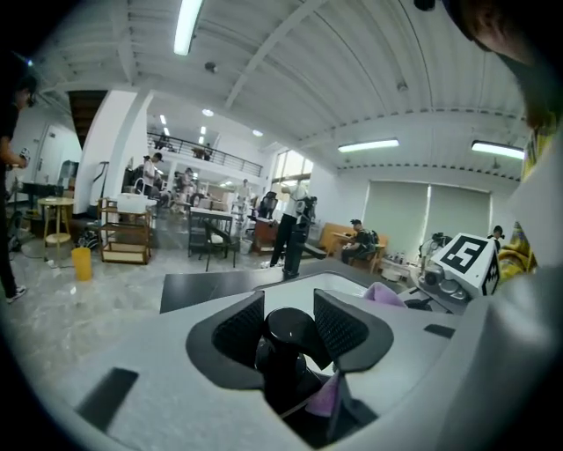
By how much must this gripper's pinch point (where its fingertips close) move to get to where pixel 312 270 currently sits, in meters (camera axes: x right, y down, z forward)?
(0.102, 0.140, 0.446)

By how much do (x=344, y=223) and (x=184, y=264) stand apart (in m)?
4.274

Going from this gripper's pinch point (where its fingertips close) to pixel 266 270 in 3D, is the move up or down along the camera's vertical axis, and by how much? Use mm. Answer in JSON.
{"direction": "down", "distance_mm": 109}

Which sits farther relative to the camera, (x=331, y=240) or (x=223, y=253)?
(x=331, y=240)

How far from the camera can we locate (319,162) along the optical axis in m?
3.712

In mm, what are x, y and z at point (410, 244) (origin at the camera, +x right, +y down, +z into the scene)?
(3179, 474, 2708)

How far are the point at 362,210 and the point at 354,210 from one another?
10.24 inches

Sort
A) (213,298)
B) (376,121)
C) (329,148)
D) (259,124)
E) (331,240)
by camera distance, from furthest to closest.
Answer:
(331,240) → (329,148) → (259,124) → (376,121) → (213,298)

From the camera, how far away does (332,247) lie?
3.736m

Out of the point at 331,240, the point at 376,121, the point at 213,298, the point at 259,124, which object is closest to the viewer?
the point at 213,298

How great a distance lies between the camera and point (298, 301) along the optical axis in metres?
0.333

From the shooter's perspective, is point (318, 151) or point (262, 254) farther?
point (318, 151)

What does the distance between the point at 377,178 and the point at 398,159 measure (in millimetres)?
851

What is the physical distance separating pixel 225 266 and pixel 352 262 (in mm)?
2750

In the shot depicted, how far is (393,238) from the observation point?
3.065 meters

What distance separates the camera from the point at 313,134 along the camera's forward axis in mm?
2715

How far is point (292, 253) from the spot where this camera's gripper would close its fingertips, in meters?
0.371

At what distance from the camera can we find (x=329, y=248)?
3894 millimetres

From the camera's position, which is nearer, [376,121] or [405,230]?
[376,121]

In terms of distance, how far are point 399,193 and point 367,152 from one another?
56.99 inches

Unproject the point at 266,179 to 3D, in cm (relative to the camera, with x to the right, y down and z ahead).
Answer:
(-90.7, -209.3, 572.1)

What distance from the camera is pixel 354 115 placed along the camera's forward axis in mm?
1788

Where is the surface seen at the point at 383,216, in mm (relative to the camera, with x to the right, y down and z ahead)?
(2738, -283, 3338)

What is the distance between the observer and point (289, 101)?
1.821 metres

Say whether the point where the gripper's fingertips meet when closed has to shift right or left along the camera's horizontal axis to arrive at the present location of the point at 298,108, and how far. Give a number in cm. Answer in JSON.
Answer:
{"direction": "right", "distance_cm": 19.7}

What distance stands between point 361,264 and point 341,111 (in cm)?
318.6

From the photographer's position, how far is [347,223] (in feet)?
13.420
